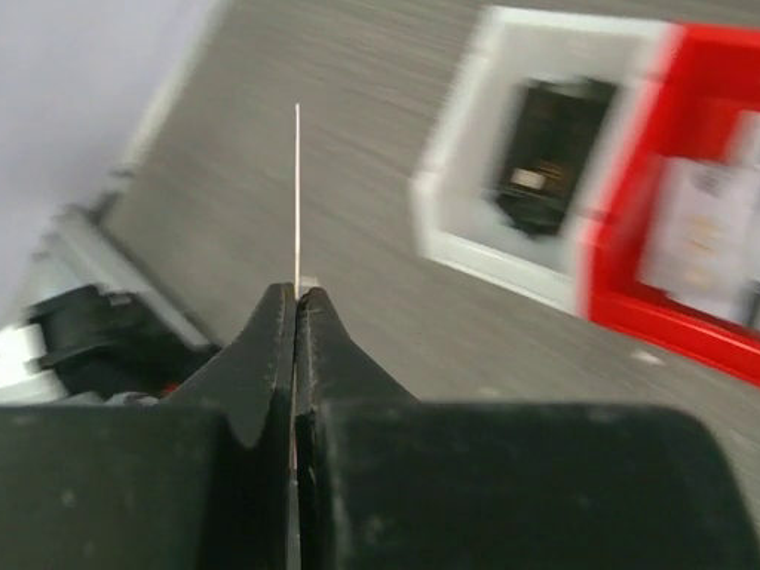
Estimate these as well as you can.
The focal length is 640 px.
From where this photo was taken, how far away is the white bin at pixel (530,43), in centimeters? approximately 44.8 centimeters
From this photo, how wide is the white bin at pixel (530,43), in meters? approximately 0.122 meters
